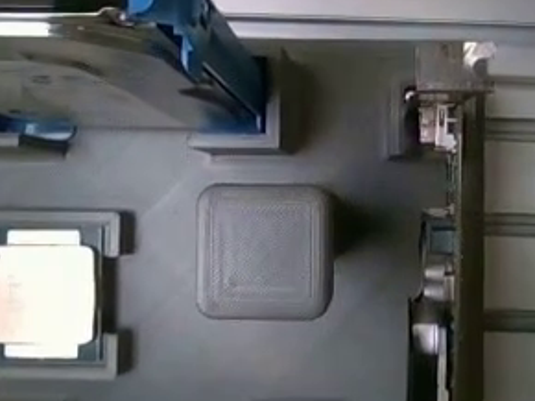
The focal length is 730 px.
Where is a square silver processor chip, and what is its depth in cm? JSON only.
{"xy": [43, 287], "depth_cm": 27.2}
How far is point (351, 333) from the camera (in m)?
0.288
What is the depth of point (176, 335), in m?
0.286
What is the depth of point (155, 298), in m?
0.286
